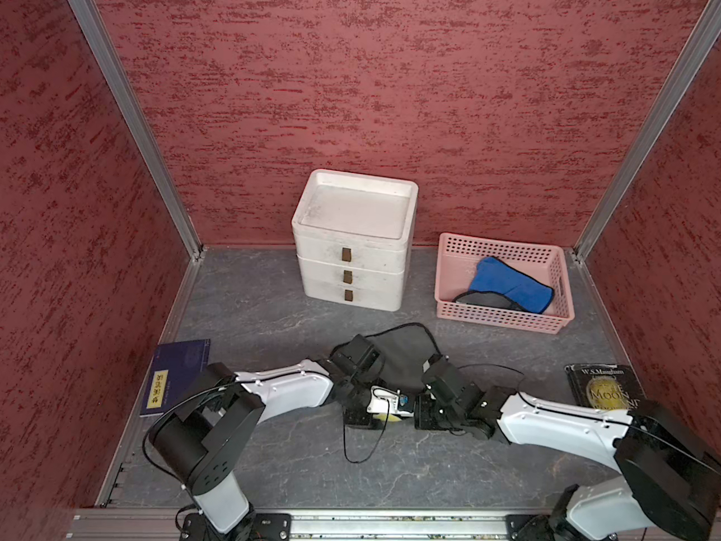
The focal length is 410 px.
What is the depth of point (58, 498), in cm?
73.3
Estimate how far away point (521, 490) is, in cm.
81.2
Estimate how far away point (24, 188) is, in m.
0.66
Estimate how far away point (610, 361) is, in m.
1.00
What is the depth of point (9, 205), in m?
0.63
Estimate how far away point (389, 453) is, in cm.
85.3
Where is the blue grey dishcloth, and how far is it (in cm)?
(495, 283), 114.1 cm
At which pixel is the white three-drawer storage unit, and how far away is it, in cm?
(354, 231), 92.7 cm
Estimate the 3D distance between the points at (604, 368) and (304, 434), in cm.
71.6
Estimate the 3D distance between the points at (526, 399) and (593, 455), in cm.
11.5
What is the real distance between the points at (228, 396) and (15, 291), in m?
0.42
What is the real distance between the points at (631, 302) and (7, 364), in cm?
130.6
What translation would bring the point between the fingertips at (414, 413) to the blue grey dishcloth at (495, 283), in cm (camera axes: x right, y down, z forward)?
25.6, -28.4, 26.1
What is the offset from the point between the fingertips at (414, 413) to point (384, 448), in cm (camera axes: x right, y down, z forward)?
-6.5, 6.9, -1.8
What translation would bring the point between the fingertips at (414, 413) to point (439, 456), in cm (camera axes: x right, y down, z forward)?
5.0, 8.2, -2.8
